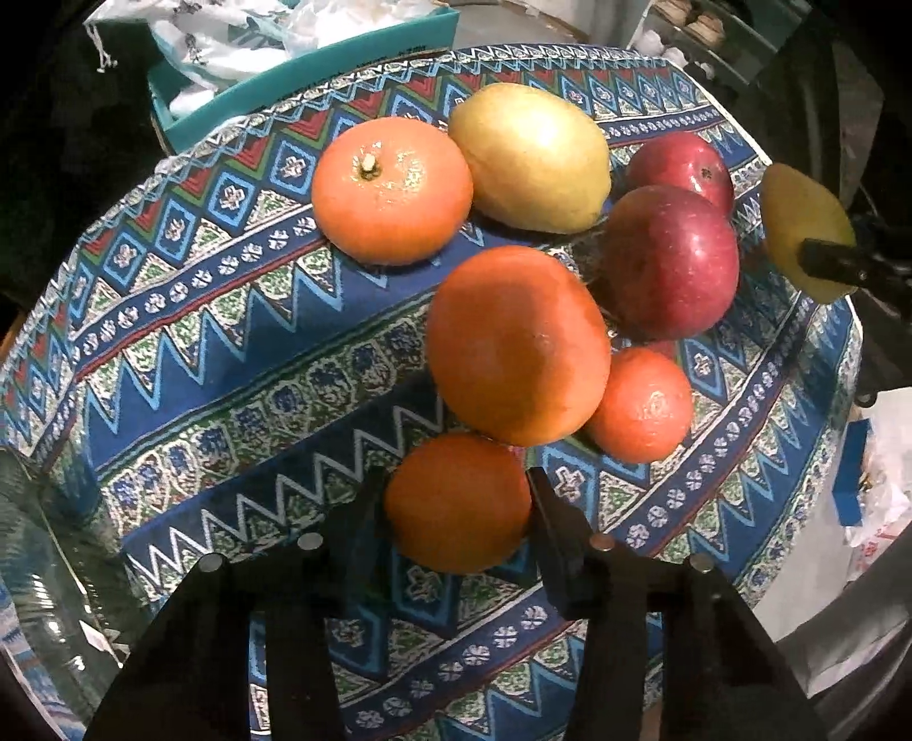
(1) How wide do my fingers need to spread to hold the small orange? Report lengths in cm. Return JSON.
Solution: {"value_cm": 4.2}
(2) Tell me how far it is between the yellow pear at pixel (533,157) and the patterned tablecloth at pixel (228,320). Report lengths in cm. Return JSON.
Solution: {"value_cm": 14.4}
